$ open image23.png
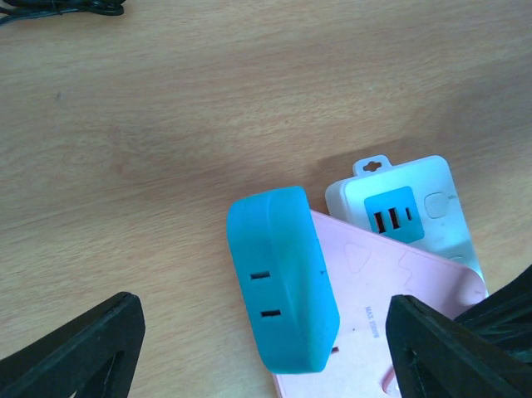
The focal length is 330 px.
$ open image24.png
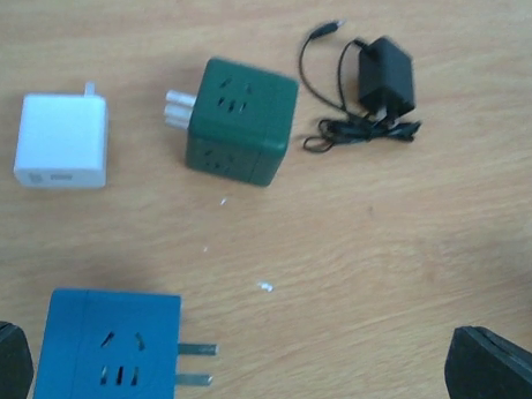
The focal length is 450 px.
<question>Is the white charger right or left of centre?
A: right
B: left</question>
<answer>B</answer>
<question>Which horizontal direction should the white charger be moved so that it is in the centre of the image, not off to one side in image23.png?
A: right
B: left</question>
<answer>B</answer>
